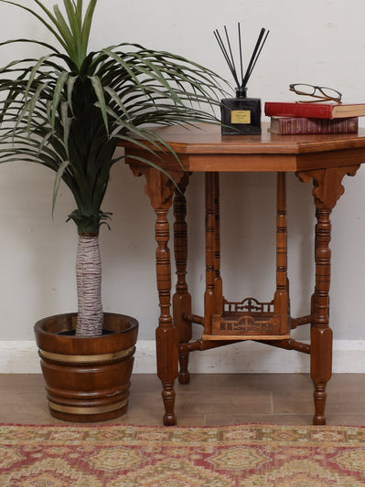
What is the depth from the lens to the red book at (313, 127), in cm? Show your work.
Edge pixels: (269, 126), (358, 126)
Physical size across the view ≈ 29.3 cm
Apparent size = 358 − 269 = 89 px
Focal length ≈ 740 px
Depth = focal length × physical size ÷ apparent size = 740 × 29.3 ÷ 89 = 243.6 cm
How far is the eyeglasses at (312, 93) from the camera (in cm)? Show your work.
Edge pixels: (288, 90), (342, 96)
Physical size across the view ≈ 20.7 cm
Apparent size = √((342 − 288)² + (96 − 90)²) = 54 px
Depth = focal length × physical size ÷ apparent size = 740 × 20.7 ÷ 54 = 283.7 cm
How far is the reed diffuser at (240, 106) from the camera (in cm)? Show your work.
Edge pixels: (238, 22), (238, 135)
Physical size across the view ≈ 37.5 cm
Apparent size = 135 − 22 = 113 px
Depth = focal length × physical size ÷ apparent size = 740 × 37.5 ÷ 113 = 245.6 cm
